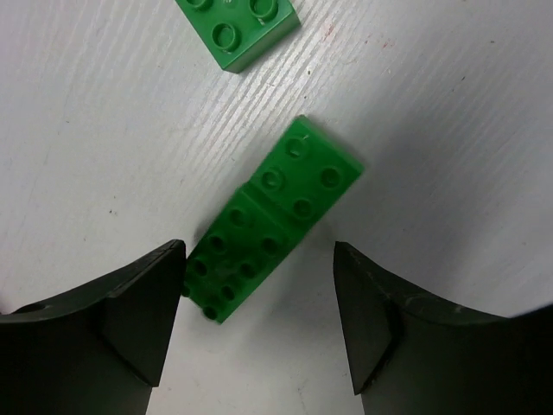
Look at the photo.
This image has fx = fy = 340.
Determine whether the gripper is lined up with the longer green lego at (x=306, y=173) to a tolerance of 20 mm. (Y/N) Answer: N
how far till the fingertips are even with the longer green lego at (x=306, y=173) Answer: 6 mm
